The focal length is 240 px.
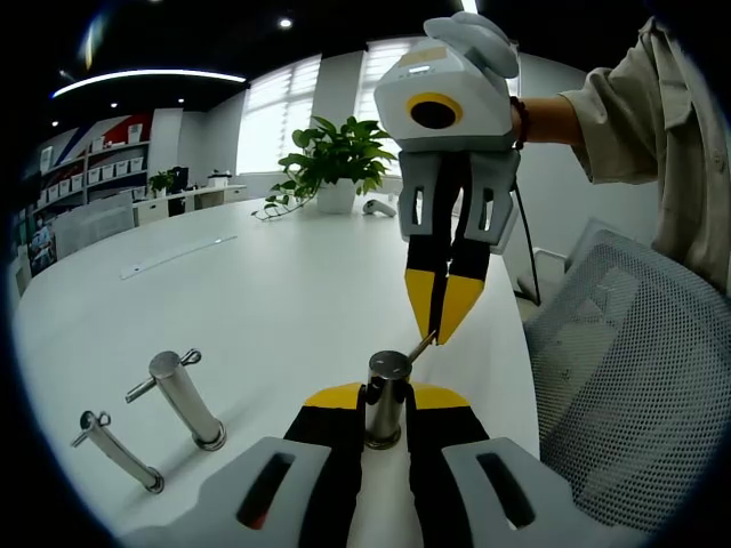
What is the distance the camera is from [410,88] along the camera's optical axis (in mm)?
88

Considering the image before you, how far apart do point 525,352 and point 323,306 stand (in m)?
0.23

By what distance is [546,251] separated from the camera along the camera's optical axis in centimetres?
128.2

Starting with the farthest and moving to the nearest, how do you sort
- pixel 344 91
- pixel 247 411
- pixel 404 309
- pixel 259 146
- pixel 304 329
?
pixel 259 146
pixel 344 91
pixel 404 309
pixel 304 329
pixel 247 411

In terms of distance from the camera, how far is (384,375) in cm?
10.2

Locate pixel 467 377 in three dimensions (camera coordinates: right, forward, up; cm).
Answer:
(7.2, 18.2, -8.3)

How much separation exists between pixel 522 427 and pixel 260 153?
161.41 inches

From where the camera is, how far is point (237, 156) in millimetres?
3263

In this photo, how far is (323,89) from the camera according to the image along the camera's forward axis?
227.4 centimetres

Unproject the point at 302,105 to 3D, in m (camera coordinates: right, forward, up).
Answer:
(-1.090, 2.542, 2.357)

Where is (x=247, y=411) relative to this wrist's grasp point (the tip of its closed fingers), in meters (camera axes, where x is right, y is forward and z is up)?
(-0.094, 0.010, -0.030)

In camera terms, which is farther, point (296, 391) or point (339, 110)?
point (339, 110)

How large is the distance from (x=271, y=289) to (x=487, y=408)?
0.880 feet

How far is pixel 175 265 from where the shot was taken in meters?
0.31

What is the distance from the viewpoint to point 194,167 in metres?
3.63

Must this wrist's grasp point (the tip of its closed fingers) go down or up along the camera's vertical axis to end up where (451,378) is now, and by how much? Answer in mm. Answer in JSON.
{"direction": "down", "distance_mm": 23}

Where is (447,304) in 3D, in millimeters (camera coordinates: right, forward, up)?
(39, 140, -15)

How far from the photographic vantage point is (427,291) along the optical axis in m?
0.15

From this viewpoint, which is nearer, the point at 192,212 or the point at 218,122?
the point at 192,212

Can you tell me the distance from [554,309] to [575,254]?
5.014ft

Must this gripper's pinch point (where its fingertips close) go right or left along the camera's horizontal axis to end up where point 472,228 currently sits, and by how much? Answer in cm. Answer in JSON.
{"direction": "right", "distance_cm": 4.9}

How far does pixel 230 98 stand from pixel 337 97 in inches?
110.36

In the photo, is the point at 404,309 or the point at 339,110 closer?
the point at 404,309

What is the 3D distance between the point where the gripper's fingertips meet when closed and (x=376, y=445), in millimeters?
41

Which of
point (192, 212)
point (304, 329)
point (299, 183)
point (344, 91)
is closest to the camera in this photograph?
point (304, 329)

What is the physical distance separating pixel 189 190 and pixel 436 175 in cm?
388.4

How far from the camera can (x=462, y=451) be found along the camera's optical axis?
5.3 cm
